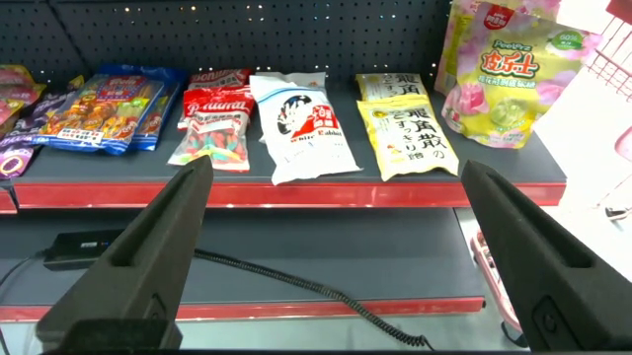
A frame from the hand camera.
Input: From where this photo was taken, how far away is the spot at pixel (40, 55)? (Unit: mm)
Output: About 617 mm.
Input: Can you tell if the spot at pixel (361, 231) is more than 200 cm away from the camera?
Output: No.
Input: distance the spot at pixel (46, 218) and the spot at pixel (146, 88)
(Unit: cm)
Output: About 61.3 cm.
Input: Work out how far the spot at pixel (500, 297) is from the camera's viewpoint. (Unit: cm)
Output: About 74.3 cm.
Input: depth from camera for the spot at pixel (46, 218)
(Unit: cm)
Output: About 90.0 cm.
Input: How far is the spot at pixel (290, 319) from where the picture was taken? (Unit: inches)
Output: About 29.7 in.
